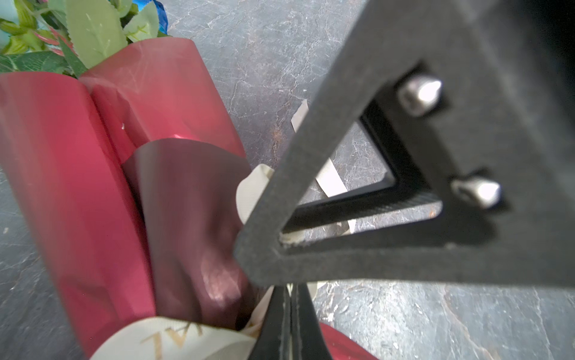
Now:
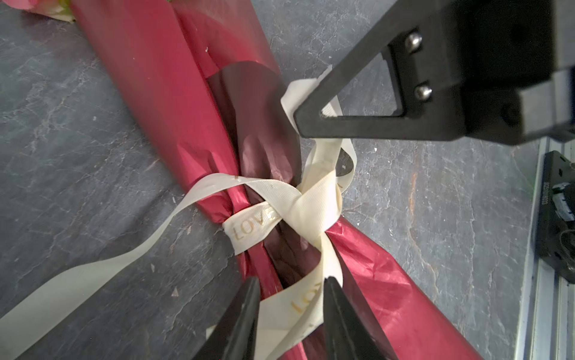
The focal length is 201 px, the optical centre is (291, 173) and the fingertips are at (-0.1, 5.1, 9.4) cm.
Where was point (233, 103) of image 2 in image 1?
[143, 201]
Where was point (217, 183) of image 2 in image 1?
[121, 352]
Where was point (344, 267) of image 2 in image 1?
out of view
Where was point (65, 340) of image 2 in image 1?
out of view
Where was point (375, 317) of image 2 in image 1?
out of view
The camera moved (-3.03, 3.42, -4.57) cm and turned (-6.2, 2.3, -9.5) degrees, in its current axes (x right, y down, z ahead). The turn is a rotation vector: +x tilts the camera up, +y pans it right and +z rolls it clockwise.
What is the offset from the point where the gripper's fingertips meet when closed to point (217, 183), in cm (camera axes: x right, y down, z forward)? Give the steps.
Match in image 1: (121, 352)
Lens distortion: small
Without the rotation = (121, 352) rotated by (6.2, -2.3, 9.5) degrees = (96, 293)
Disparity in x = 96 - 217 = -121 px
Pixels from centre = 96 - 291 = -195 px
Depth = (focal length * move right - pixels from centre * move ahead) / disparity = (201 * (-3.03) - (-195) * (-4.57)) / (-121) = (-609.03 - 891.15) / (-121) = -1500.18 / (-121) = 12.4 cm
Right of the camera = (x - centre x) * depth / focal length = (217 - 291) * 12.4 / 201 = -4.6 cm
Down from the camera = (y - centre y) * depth / focal length = (183 - 173) * 12.4 / 201 = 0.6 cm
Offset = (right, down, depth) - fingertips = (-4.6, 0.6, 12.4) - (-0.1, 5.1, 9.4) = (-4.5, -4.5, 3.0) cm
Between the fingers? no
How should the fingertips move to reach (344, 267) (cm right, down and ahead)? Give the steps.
Match in image 1: out of view, so can't triangulate
Estimated depth ≈ 13.2 cm
Right of the camera ≈ 3.5 cm
Down from the camera ≈ 5.7 cm
Offset = (right, down, depth) - fingertips = (3.5, 5.7, 13.2) - (-0.1, 5.1, 9.4) = (3.6, 0.6, 3.8) cm
Between the fingers? no
